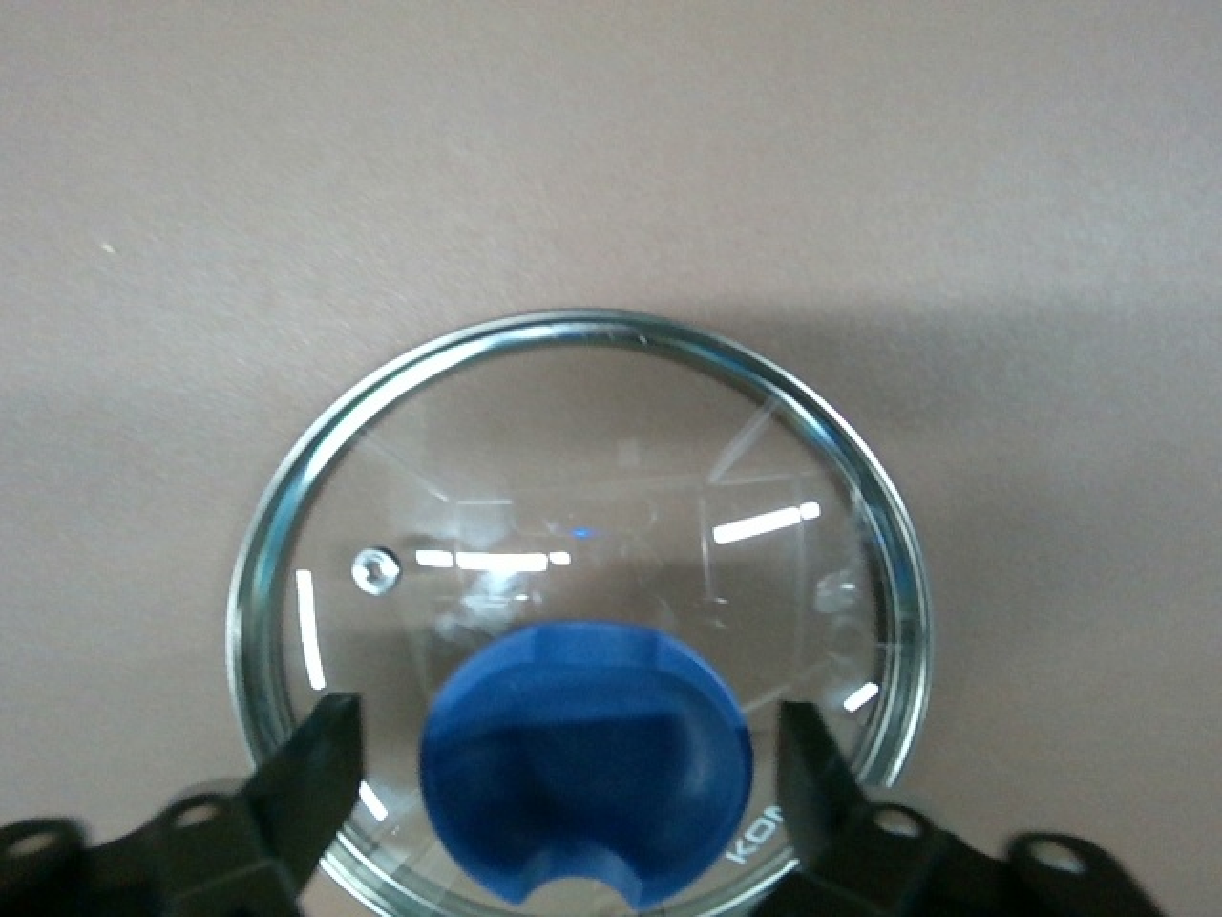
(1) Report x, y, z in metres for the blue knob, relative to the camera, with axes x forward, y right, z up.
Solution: (0.131, -0.005, -0.050)
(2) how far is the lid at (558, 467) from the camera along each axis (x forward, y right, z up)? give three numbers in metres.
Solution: (0.182, -0.014, 0.000)
